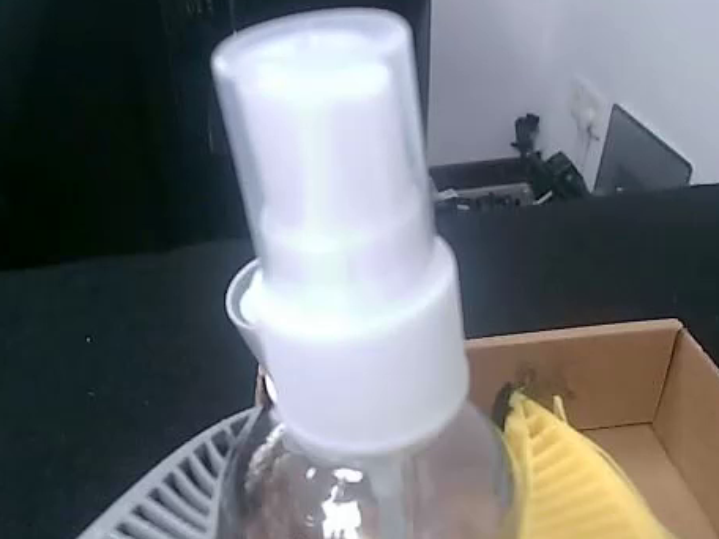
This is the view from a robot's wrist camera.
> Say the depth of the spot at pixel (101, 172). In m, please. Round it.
0.50 metres.
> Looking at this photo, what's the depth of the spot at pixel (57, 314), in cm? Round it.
35 centimetres.
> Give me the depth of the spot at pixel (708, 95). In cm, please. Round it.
109 centimetres.
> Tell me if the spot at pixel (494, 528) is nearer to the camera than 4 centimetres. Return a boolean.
False
